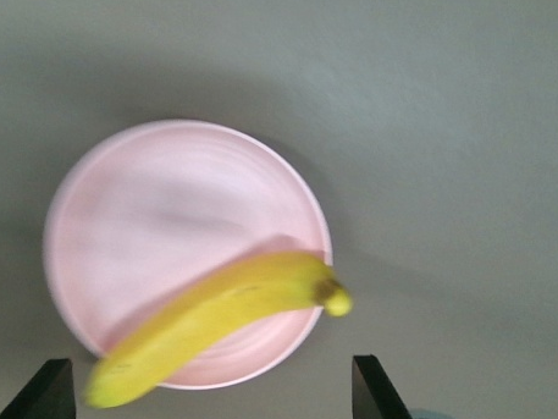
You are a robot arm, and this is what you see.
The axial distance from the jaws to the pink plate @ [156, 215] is 174 mm.
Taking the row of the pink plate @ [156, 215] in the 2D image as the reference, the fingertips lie below it.
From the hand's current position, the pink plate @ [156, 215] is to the left.
